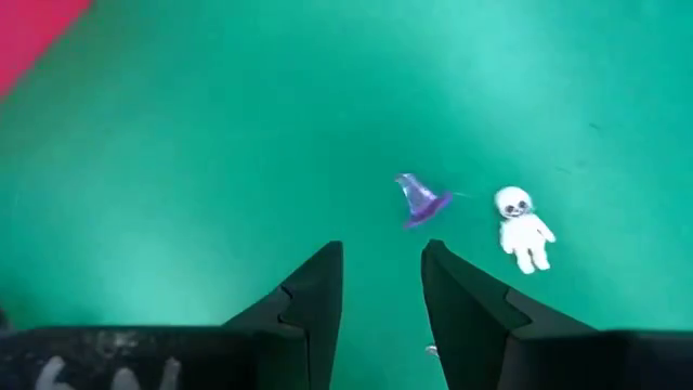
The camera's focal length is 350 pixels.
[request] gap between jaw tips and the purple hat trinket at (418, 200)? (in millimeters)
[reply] 54 mm
